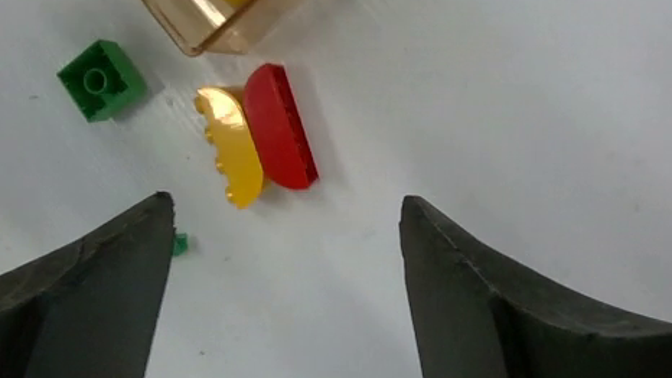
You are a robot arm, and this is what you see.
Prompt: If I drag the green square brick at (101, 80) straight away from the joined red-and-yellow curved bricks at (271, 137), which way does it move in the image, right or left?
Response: left

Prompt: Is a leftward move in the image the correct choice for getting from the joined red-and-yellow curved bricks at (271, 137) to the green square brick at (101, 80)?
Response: yes

